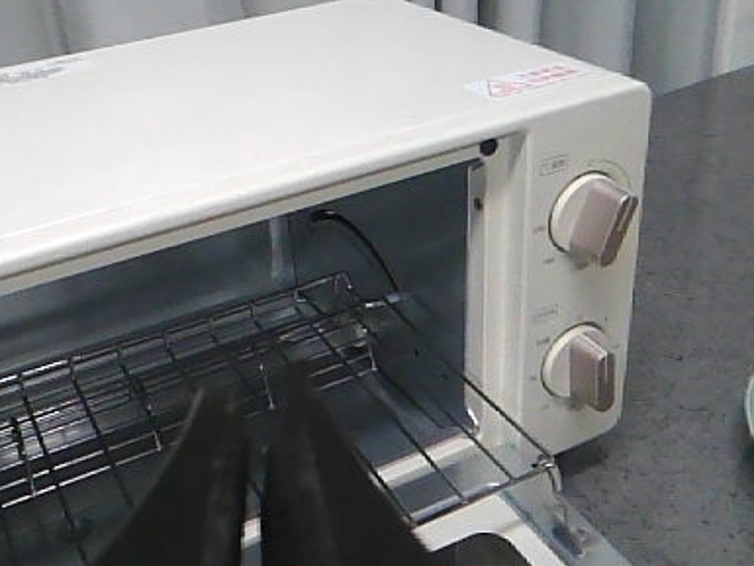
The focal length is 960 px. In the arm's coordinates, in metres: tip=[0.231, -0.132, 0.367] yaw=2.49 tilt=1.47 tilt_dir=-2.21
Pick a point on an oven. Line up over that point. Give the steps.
Oven: pixel (140, 145)
Spot straight below the gripper: below the picture
Offset right in the picture ≈ -0.047 m
Offset up in the picture ≈ 0.247 m
Picture right, in the arm's axes = (cos(yaw), sin(yaw)) = (cos(2.49), sin(2.49)) = (-0.795, 0.606)
Picture up, in the arm's axes = (-sin(yaw), cos(yaw)) = (-0.606, -0.795)
Move = offset right * picture right + offset up * picture up = -0.047 * (-0.795, 0.606) + 0.247 * (-0.606, -0.795) = (-0.112, -0.225) m
Target = tip + move = (0.231, -0.132) + (-0.112, -0.225) = (0.119, -0.357) m
Distance to move = sqrt((-0.112)^2 + (-0.225)^2) = 0.251 m
Lined up already (within 0.02 m)? 0.251 >= 0.02, so no
